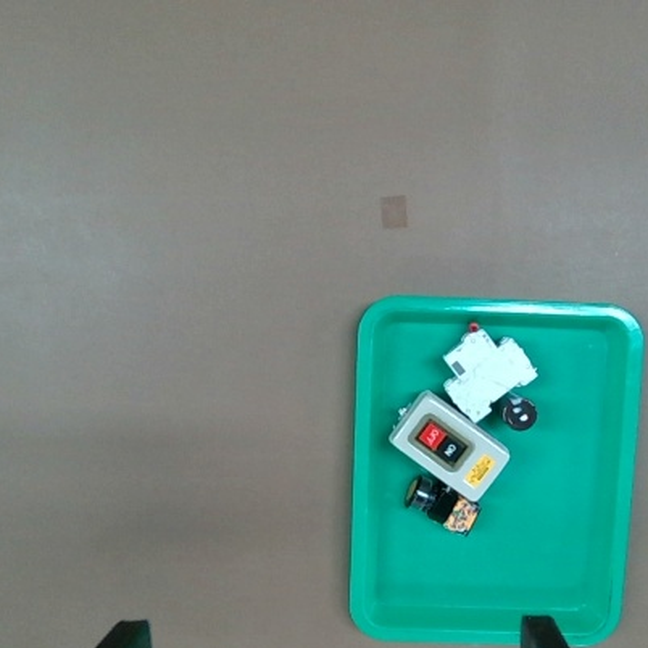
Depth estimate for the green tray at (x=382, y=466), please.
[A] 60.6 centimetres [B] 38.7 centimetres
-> A
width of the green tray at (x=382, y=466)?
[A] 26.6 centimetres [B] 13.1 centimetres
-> A
